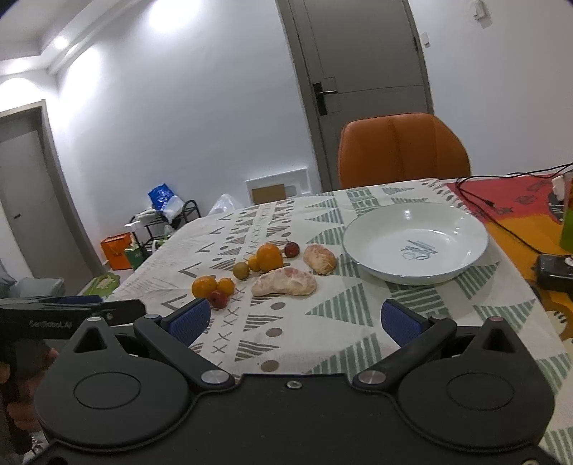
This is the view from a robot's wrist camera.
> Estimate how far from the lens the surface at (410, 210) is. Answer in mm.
Somewhere near 415mm.
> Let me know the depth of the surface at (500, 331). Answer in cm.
Around 6.6cm.
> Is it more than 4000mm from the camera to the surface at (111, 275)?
No.
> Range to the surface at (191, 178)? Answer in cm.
About 197.7cm.
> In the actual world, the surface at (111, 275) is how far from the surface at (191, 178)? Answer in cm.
roughly 140.7cm
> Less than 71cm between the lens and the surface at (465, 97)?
No.
